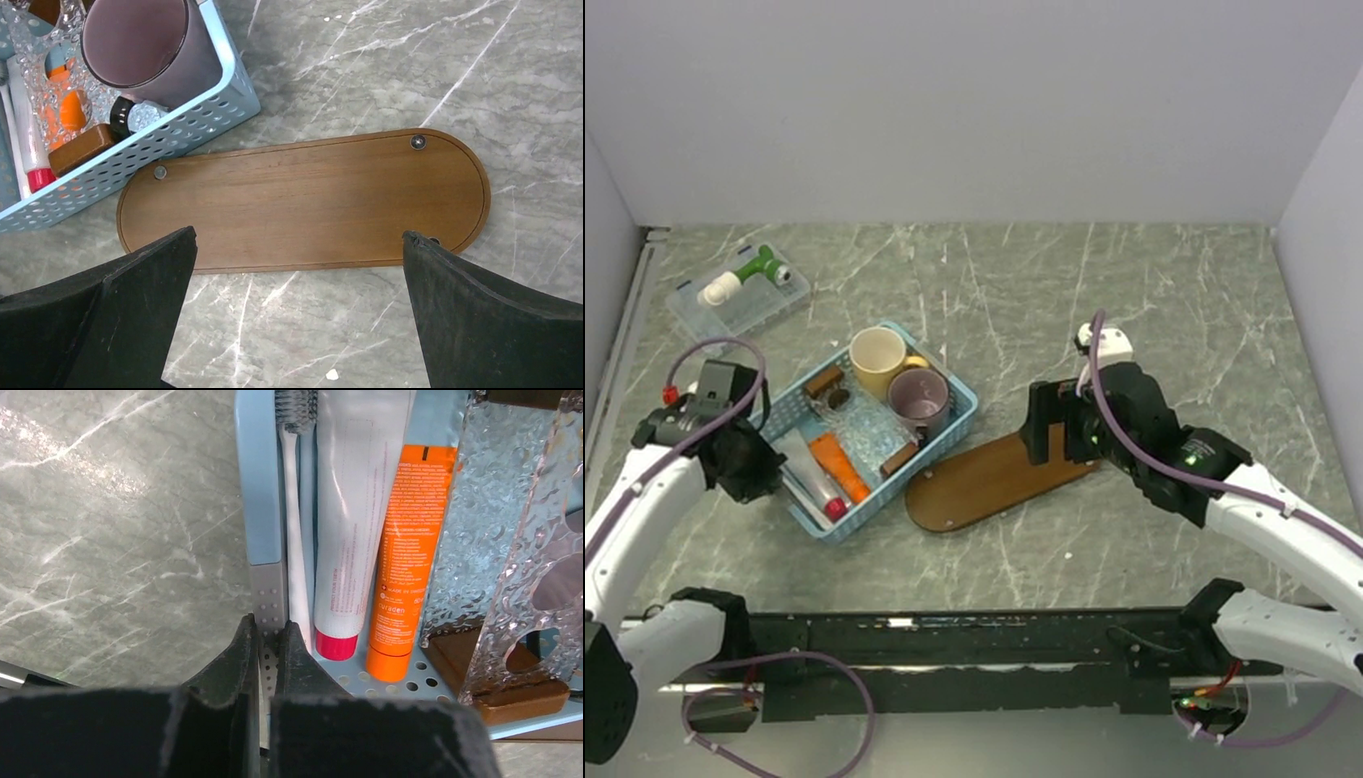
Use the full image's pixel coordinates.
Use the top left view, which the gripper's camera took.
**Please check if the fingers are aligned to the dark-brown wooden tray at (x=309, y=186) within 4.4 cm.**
no

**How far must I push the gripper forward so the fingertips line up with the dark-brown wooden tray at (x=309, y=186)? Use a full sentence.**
To be level with the dark-brown wooden tray at (x=309, y=186), the gripper must still advance 0.103 m.

